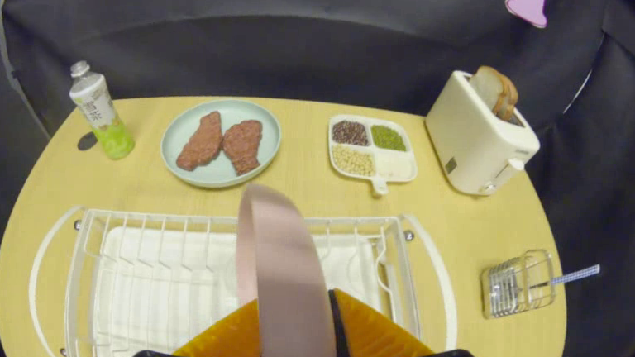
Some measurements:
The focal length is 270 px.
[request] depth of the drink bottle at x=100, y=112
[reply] About 12.0 in.
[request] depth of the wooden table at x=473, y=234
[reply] About 16.6 in.
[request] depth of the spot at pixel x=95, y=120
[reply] About 12.2 in.
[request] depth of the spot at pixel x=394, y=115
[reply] About 24.1 in.
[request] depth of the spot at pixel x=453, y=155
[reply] About 17.6 in.
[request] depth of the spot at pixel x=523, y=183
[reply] About 21.0 in.
